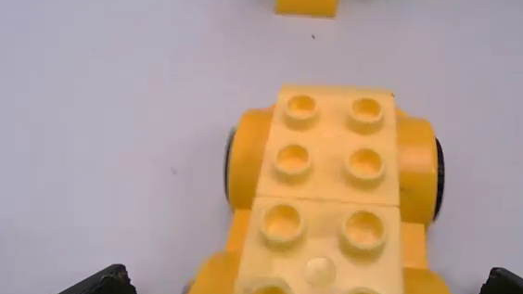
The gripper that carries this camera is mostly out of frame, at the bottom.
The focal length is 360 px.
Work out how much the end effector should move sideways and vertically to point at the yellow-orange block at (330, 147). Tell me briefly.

Just 0.006 m right and 0.035 m up.

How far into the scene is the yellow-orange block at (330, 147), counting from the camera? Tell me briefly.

0.089 m from the camera.

